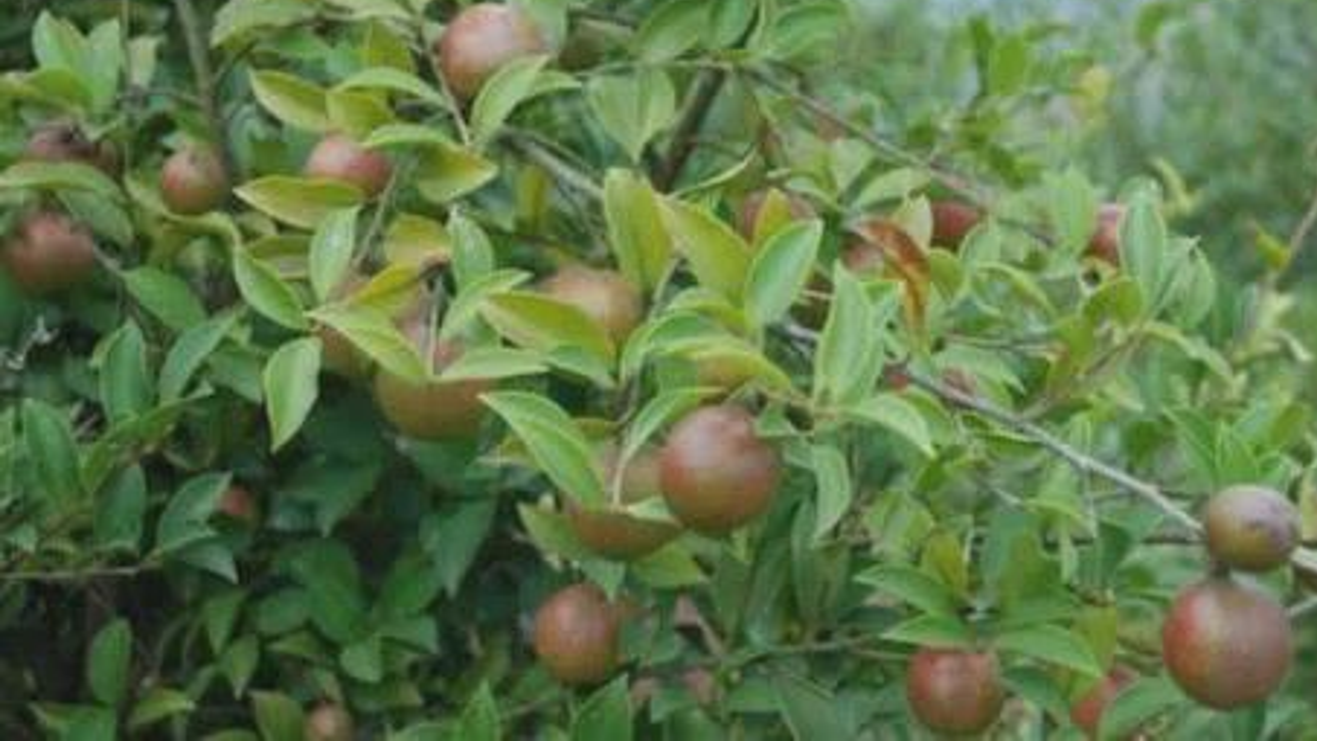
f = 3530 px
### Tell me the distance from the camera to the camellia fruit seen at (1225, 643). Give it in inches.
40.8 inches

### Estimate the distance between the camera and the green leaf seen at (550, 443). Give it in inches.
40.4 inches

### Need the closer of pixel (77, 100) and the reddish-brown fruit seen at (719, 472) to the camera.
the reddish-brown fruit seen at (719, 472)

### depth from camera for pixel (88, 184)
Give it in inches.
46.6 inches

